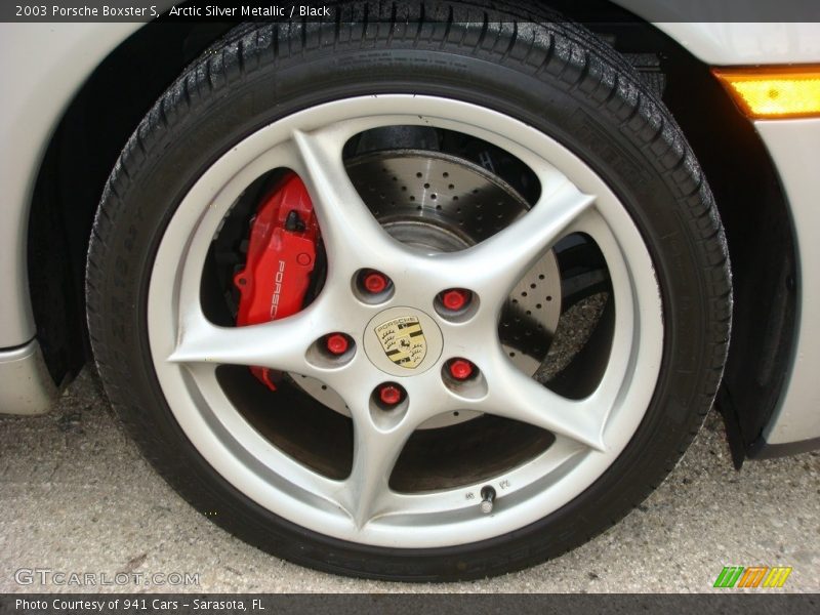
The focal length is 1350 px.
width of the silver alloy wheel at (410,295) in scene: 0.5 m
the silver alloy wheel at (410,295) z-depth: 1.3 m
the drilled brake rotor at (454,226) measured width: 0.3 m
sensor-to-drilled brake rotor at (454,226) distance: 1.4 m
